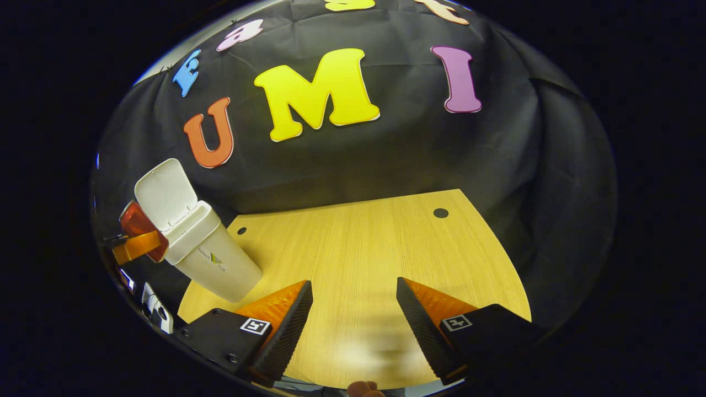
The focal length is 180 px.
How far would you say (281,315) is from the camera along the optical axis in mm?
85

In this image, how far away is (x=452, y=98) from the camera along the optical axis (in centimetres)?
38.8

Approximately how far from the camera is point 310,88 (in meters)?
0.401

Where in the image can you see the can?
(138, 223)

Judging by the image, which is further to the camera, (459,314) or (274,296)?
(274,296)

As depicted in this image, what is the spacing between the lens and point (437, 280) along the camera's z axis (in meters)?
0.348

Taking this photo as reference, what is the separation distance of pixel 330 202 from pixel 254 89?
0.559 metres

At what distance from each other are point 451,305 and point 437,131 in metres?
0.544

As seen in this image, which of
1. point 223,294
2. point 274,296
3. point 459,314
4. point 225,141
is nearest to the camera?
point 459,314

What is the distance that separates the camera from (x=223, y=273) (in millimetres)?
330

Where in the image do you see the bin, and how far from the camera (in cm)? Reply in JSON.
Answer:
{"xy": [212, 259], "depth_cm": 30.5}

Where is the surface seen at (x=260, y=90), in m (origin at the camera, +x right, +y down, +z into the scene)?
(-0.300, -0.415, 0.397)

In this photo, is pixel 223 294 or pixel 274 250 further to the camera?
pixel 274 250

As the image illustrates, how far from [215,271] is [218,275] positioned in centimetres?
1.7

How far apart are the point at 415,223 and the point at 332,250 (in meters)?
0.273

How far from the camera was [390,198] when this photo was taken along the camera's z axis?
0.677m

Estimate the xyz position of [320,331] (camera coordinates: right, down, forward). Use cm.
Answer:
(-7.4, 31.5, 28.9)

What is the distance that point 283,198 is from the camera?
0.670m

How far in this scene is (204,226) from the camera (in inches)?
11.40
